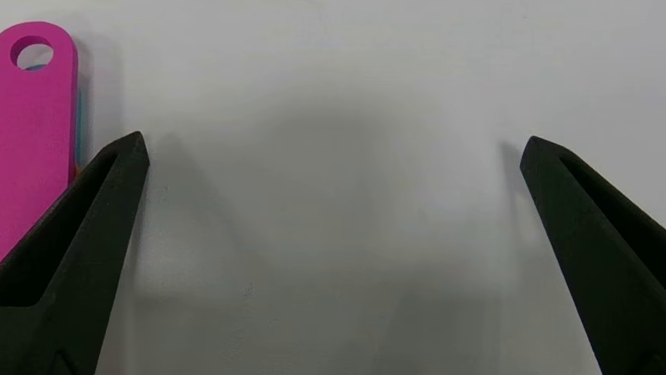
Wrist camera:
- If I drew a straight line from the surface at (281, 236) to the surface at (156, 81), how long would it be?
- In the real scene, the surface at (281, 236) and the surface at (156, 81) are separated by 0.048 meters, point to point.
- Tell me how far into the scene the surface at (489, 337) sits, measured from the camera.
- The depth of the surface at (489, 337) is 0.117 meters.
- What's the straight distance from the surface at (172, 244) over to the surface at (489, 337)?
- The direct distance between the surface at (172, 244) and the surface at (489, 337) works out to 0.074 meters.
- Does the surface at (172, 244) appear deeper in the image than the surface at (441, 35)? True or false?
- false
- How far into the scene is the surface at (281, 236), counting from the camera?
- From where the picture was taken, the surface at (281, 236) is about 0.114 meters away.
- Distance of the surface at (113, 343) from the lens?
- Seen from the camera, the surface at (113, 343) lies at a depth of 0.103 meters.
